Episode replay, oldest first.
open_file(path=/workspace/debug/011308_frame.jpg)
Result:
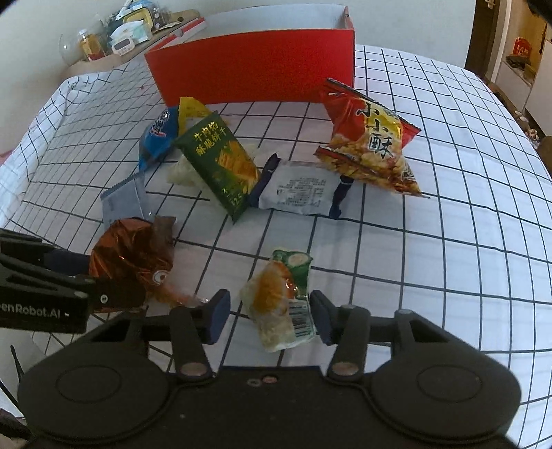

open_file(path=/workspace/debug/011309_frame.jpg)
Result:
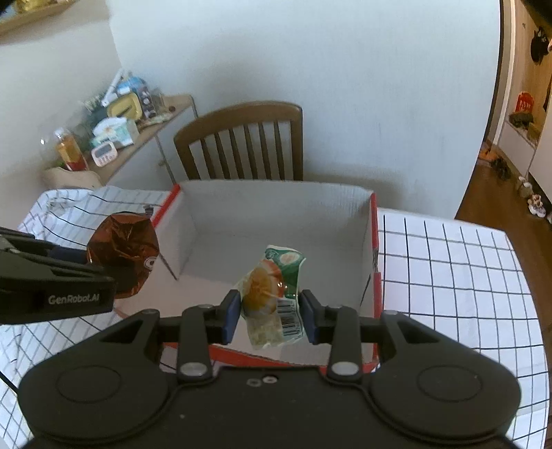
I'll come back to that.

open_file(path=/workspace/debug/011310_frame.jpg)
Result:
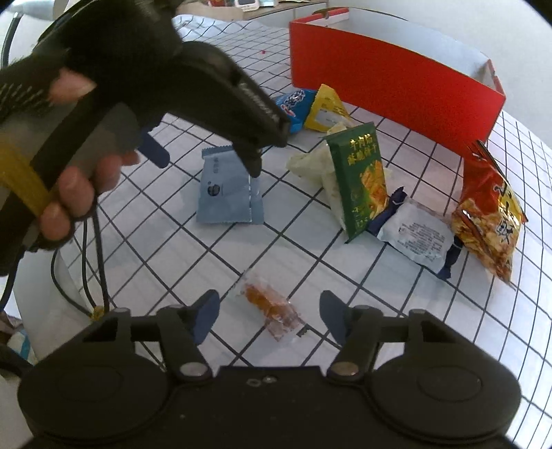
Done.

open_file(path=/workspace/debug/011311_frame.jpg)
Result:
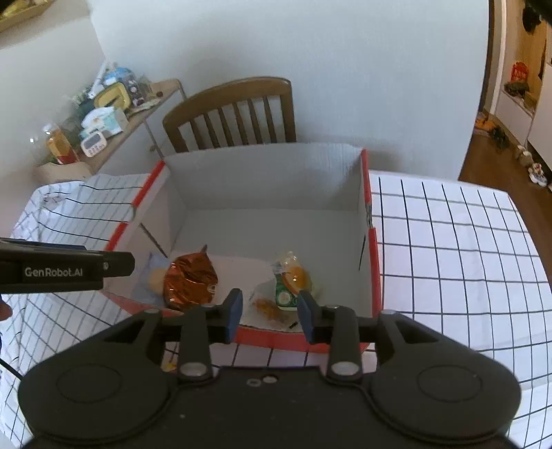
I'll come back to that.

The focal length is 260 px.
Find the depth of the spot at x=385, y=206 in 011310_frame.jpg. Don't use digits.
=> Twenty centimetres
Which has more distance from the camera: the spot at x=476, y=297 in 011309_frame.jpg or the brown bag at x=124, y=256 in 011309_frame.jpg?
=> The spot at x=476, y=297 in 011309_frame.jpg
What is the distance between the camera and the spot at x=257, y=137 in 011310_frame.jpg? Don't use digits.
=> Fifteen centimetres
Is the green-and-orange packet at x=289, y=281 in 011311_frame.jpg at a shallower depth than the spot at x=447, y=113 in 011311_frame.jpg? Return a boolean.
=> True
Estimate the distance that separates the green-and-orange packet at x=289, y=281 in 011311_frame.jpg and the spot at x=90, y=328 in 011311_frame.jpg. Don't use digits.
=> Thirty-two centimetres
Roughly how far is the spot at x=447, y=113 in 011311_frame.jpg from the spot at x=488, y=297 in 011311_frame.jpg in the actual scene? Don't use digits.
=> Ninety-four centimetres
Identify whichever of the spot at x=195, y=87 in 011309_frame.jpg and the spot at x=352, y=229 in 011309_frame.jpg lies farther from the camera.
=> The spot at x=195, y=87 in 011309_frame.jpg
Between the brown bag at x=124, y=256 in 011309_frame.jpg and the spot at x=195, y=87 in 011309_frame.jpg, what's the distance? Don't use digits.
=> One hundred three centimetres
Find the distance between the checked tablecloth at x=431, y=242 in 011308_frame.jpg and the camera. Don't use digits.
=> Nineteen centimetres
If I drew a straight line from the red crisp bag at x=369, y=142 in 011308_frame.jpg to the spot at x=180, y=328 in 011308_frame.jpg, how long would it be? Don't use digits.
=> Seventeen centimetres
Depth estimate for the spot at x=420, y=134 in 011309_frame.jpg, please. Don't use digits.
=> Eighty-seven centimetres
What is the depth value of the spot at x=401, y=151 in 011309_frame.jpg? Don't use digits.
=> Ninety-six centimetres
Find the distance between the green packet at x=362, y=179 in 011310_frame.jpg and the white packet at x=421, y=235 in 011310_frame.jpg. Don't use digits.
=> Seven centimetres
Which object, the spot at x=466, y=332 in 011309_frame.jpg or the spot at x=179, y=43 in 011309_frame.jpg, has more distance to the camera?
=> The spot at x=179, y=43 in 011309_frame.jpg
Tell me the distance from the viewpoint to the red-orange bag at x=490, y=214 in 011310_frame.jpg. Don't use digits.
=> Fourteen centimetres
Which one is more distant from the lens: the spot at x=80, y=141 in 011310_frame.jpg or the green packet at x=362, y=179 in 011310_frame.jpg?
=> The green packet at x=362, y=179 in 011310_frame.jpg
